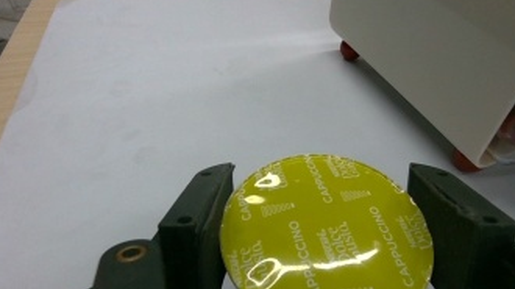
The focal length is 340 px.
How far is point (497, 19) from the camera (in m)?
0.13
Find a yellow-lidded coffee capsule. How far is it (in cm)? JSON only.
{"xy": [326, 246], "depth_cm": 7.1}
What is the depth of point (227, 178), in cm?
9.3
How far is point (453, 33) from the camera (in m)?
0.15
